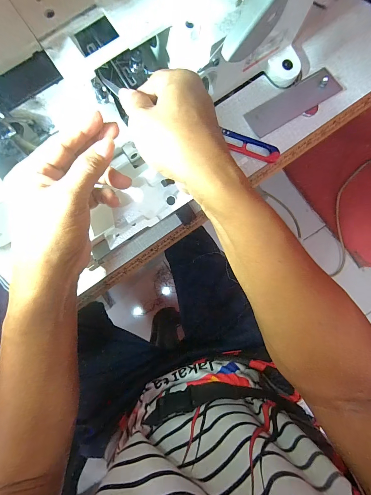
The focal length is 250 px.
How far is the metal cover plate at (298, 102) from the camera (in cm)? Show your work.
Opposite edges: (250, 127), (334, 78)
Physical size ≈ 12.6 cm
Apparent size = √((334 - 250)² + (127 - 78)²) = 97 px
Depth = focal length × physical size / apparent size = 250 × 12.6 / 97 = 32.5 cm
